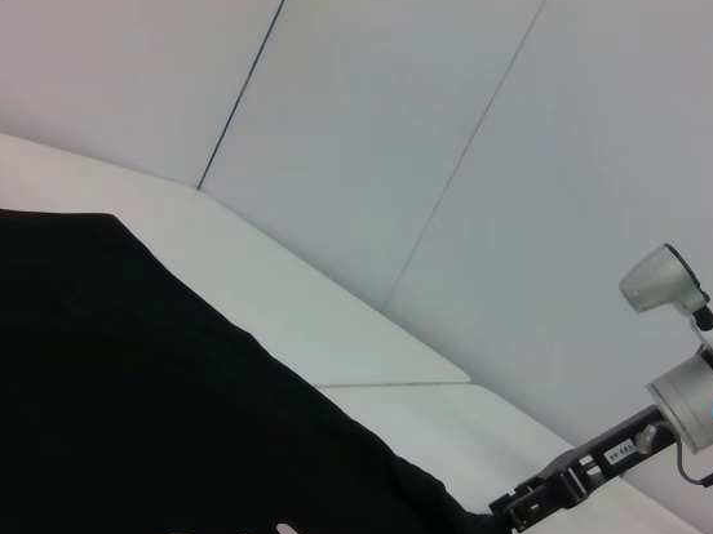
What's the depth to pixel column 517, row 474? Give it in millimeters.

764 millimeters

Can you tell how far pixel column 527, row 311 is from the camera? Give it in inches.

40.0 inches

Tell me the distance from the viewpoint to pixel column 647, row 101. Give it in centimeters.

95.5 centimeters

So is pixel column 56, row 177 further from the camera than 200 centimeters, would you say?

no

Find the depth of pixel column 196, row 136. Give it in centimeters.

122.8 centimeters

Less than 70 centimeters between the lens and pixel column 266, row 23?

no

